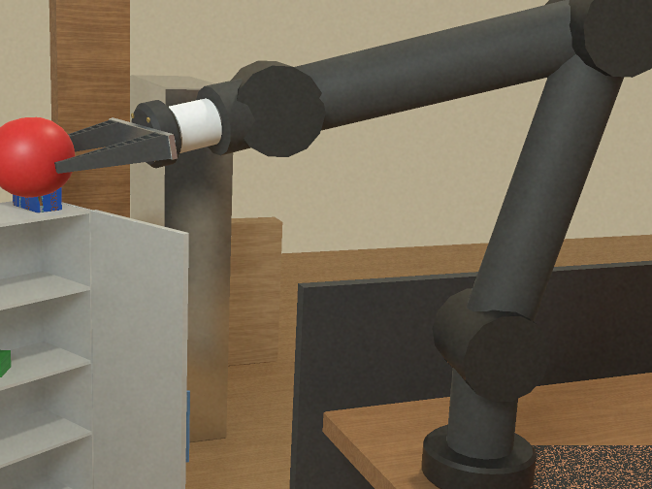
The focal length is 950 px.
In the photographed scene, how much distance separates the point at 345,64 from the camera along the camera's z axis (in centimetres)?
91.9

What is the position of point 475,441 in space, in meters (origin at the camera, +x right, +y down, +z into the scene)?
(0.151, 0.198, 0.953)

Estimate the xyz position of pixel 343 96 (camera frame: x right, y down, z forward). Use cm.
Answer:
(1.7, -14.3, 91.6)

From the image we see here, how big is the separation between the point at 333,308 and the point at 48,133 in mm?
483

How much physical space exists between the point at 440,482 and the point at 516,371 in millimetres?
140

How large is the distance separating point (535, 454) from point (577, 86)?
376mm

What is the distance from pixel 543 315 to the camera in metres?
1.310

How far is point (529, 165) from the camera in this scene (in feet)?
2.990

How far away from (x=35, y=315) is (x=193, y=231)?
2.270 feet

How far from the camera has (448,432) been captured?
0.984 meters

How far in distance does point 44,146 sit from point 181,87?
200.5cm

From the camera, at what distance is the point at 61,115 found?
230.7 cm

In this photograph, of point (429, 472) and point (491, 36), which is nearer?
point (491, 36)

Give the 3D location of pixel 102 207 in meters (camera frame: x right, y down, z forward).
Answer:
(-0.565, -0.094, 2.396)

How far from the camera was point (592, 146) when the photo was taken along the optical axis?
0.902 meters

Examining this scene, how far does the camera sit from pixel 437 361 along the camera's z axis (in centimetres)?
126.0

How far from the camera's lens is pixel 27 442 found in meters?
2.164

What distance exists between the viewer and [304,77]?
0.910m

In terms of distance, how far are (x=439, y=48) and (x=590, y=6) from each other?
14.2cm
